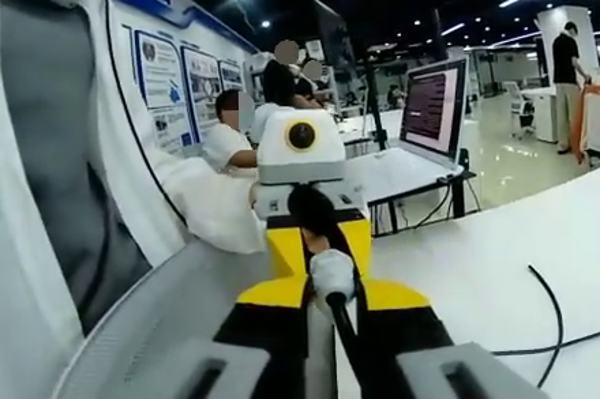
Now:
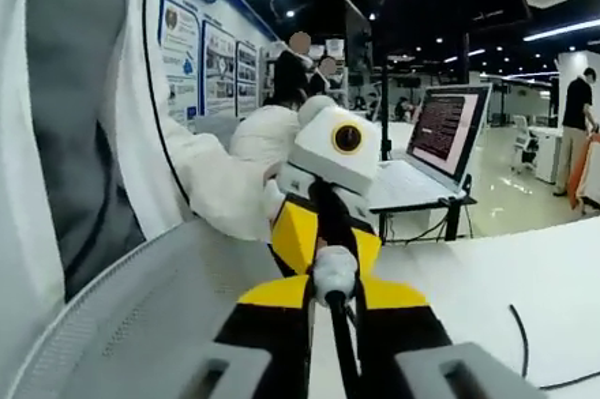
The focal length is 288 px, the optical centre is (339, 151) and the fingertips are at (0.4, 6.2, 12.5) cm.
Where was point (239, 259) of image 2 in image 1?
[245, 272]
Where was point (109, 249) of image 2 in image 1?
[118, 281]
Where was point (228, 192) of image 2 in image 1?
[222, 211]
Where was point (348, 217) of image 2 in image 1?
[333, 211]
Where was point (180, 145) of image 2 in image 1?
[168, 173]
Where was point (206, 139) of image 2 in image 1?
[193, 163]
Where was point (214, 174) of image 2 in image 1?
[206, 196]
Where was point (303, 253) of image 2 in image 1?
[291, 266]
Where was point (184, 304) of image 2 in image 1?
[198, 322]
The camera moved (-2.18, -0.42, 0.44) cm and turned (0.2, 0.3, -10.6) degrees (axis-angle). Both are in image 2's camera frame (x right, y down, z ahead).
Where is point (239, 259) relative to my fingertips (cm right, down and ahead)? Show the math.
In image 1: (245, 272)
Lens distortion: too large to triangulate
Depth by eye ≈ 32.0 cm
Right of the camera ≈ -12.2 cm
Down from the camera ≈ 13.3 cm
Offset = (right, down, depth) − fingertips = (-12.2, 13.3, 32.0) − (0.4, 6.2, 12.5) = (-12.6, 7.1, 19.5) cm
Would closing now pinch that exact spot? no
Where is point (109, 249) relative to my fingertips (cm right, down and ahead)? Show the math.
In image 1: (118, 281)
Lens distortion: too large to triangulate
Depth by eye ≈ 16.7 cm
Right of the camera ≈ -18.5 cm
Down from the camera ≈ 8.0 cm
Offset = (right, down, depth) − fingertips = (-18.5, 8.0, 16.7) − (0.4, 6.2, 12.5) = (-18.9, 1.8, 4.2) cm
Would closing now pinch that exact spot? no
